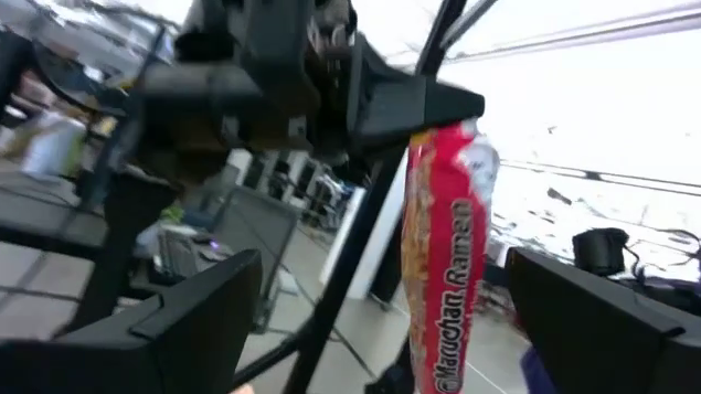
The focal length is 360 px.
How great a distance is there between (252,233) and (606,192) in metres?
3.089

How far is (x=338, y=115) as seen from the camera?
19.5 centimetres

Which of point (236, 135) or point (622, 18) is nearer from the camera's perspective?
point (236, 135)

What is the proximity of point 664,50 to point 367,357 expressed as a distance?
3247 mm

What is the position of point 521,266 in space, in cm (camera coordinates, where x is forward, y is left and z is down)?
(9.9, -4.8, 1.9)

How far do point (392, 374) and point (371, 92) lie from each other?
76.4cm

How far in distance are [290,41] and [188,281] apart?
0.089 m

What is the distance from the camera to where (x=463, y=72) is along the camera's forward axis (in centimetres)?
395.5

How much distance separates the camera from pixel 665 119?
8.535 feet

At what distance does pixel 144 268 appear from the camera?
1.007 meters

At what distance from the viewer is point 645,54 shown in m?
2.562

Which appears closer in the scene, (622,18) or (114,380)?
(114,380)

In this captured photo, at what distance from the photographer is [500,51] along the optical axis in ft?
9.883

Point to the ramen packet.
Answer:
[445,257]

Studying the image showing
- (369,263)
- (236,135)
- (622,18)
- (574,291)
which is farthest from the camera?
(369,263)

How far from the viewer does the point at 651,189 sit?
9.334 feet

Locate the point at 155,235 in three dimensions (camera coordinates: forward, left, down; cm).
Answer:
(126.7, 69.4, 13.7)

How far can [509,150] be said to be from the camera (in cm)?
394.9
